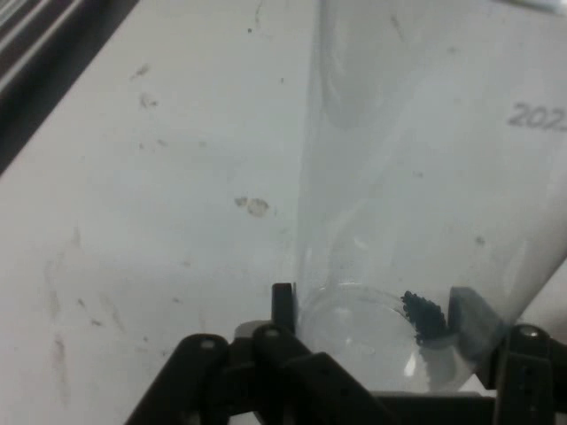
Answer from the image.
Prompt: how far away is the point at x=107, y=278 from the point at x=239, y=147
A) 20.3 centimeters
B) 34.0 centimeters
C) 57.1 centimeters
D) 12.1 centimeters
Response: D) 12.1 centimeters

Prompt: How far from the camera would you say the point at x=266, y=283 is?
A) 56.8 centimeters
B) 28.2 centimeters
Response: B) 28.2 centimeters

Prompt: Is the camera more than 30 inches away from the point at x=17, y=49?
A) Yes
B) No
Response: B) No

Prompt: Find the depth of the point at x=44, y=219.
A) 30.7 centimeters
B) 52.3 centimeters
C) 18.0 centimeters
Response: A) 30.7 centimeters

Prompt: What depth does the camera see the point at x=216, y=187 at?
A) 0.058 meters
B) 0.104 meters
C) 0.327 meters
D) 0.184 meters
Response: C) 0.327 meters

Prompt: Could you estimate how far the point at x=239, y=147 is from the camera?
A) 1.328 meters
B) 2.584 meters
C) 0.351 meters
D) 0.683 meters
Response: C) 0.351 meters

